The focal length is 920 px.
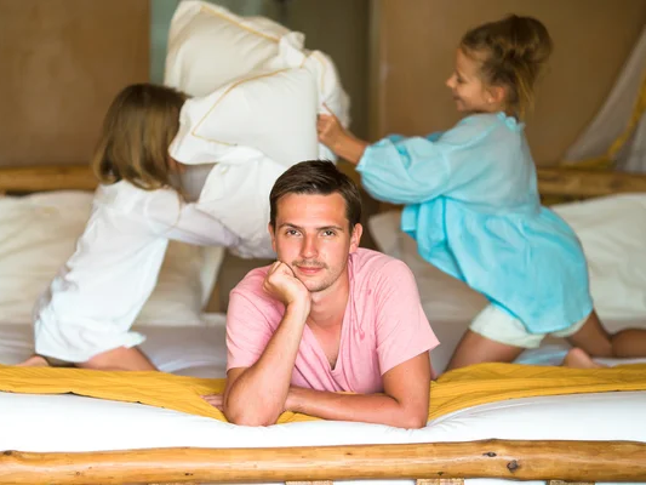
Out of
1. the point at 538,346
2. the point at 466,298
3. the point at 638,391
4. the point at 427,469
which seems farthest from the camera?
the point at 466,298

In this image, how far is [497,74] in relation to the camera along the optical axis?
2.58 m

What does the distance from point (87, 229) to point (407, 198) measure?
91 centimetres

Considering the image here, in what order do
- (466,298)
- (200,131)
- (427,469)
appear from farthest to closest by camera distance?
(466,298) > (200,131) > (427,469)

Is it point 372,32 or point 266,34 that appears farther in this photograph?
point 372,32

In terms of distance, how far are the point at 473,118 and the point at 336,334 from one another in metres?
0.85

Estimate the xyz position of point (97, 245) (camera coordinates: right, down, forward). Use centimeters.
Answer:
(-64, 1, 261)

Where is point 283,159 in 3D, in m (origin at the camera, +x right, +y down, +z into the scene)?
(-0.11, -0.23, 2.52)

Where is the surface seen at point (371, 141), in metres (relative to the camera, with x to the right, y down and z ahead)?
(0.21, -0.44, 4.05)

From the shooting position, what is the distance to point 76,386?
1.93 meters

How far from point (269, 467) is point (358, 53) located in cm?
329

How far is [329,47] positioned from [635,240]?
180cm

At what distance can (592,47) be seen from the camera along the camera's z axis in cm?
391

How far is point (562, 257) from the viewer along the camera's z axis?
2651mm

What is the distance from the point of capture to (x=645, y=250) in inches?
139

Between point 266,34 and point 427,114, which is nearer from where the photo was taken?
point 266,34

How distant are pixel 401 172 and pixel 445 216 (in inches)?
8.5

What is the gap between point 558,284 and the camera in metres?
2.61

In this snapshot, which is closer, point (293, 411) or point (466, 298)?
point (293, 411)

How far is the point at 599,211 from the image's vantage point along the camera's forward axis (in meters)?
3.66

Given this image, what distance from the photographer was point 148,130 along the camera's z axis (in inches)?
101

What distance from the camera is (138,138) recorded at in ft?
8.41

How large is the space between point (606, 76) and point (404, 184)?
1.83 metres
